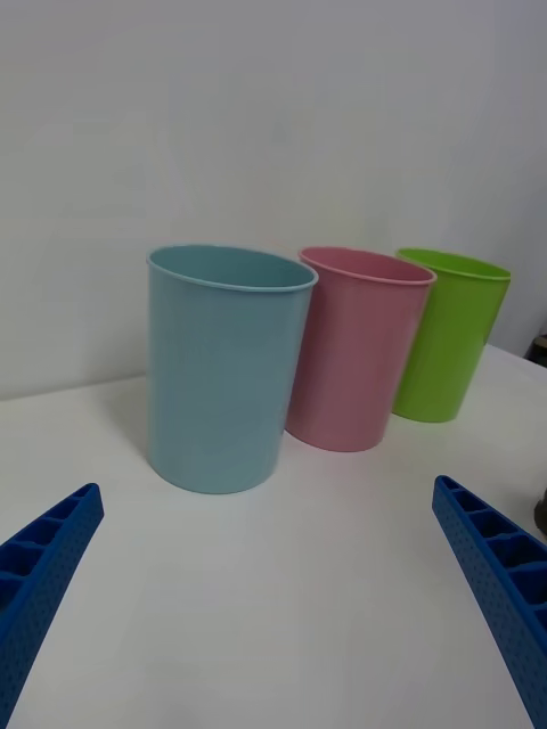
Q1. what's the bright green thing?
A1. a bin or cup-like container

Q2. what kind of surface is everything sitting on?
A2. a plain white surface

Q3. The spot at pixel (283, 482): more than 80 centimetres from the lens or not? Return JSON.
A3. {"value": false}

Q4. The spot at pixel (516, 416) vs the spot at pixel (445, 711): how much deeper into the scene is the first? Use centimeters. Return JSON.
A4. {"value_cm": 40.7}

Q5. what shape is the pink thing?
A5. it's round and open at the top, tapering a bit toward the bottom.

